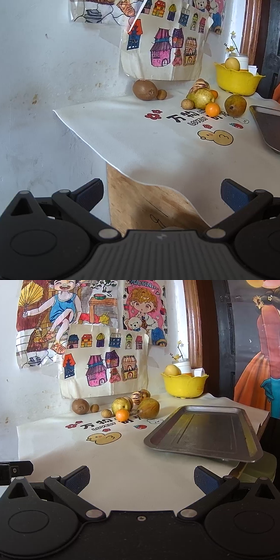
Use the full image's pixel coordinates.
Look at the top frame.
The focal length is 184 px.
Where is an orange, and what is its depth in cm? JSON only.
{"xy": [212, 109], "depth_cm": 38.6}
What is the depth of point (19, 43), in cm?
21.7
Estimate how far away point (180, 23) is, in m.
0.476
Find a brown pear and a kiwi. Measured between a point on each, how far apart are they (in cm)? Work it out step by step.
Brown pear: pixel (235, 105), depth: about 38.7 cm
Kiwi: pixel (145, 89), depth: about 41.2 cm
Difference across the image: about 20.7 cm
Depth difference = 41.2 - 38.7 = 2.5 cm
Straight-line distance = sqrt(difference across the image^2 + depth difference^2) = sqrt(20.7^2 + 2.5^2) = 20.9 cm
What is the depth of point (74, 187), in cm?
42.3
